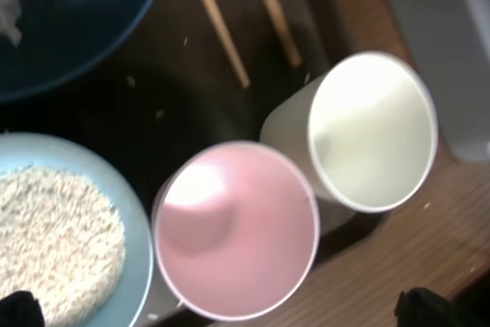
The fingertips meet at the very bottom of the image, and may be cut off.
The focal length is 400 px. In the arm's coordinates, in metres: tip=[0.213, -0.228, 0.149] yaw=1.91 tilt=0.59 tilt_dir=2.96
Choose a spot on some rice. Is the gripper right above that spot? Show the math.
Rice: pixel (32, 237)
Spot straight below the gripper: (156, 257)
Offset right in the image ≈ -0.056 m
Offset up in the image ≈ 0.003 m
Image right, in the arm's axes = (cos(yaw), sin(yaw)) = (cos(1.91), sin(1.91)) = (-0.333, 0.943)
Image up, in the arm's axes = (-sin(yaw), cos(yaw)) = (-0.943, -0.333)
Move = offset right · image right + offset up · image up = -0.056 · (-0.333, 0.943) + 0.003 · (-0.943, -0.333) = (0.016, -0.054) m
Target = tip + move = (0.213, -0.228) + (0.016, -0.054) = (0.229, -0.282) m
Distance to move = √(0.016² + (-0.054)²) = 0.056 m
Lined up (within 0.02 m)? 0.056 ≥ 0.02, so no
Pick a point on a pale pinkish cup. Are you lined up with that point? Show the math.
Pale pinkish cup: pixel (253, 251)
Spot straight below the gripper: (156, 257)
Offset right in the image ≈ 0.052 m
Offset up in the image ≈ -0.002 m
Image right, in the arm's axes = (cos(yaw), sin(yaw)) = (cos(1.91), sin(1.91)) = (-0.333, 0.943)
Image up, in the arm's axes = (-sin(yaw), cos(yaw)) = (-0.943, -0.333)
Move = offset right · image right + offset up · image up = 0.052 · (-0.333, 0.943) + (-0.002) · (-0.943, -0.333) = (-0.015, 0.050) m
Target = tip + move = (0.213, -0.228) + (-0.015, 0.050) = (0.198, -0.178) m
Distance to move = √((-0.015)² + 0.050²) = 0.052 m
Lined up (within 0.02 m)? 0.052 ≥ 0.02, so no
